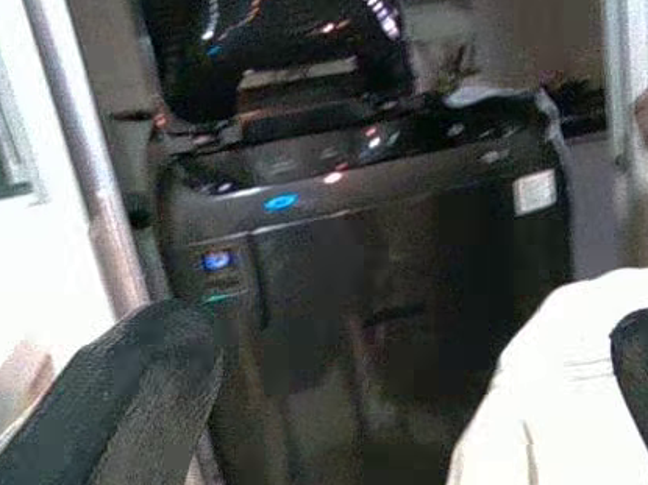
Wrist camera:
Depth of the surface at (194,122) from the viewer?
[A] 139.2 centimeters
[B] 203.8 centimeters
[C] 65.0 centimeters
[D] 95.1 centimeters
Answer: D
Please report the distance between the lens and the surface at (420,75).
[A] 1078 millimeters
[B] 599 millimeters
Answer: A
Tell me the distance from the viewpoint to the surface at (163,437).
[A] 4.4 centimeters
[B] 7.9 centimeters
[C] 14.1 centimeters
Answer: B
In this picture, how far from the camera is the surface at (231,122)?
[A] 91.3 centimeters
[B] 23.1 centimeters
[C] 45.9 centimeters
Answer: A
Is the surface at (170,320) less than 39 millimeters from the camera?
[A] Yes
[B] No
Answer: B
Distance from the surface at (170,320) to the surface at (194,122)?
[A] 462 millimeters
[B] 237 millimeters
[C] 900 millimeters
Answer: C
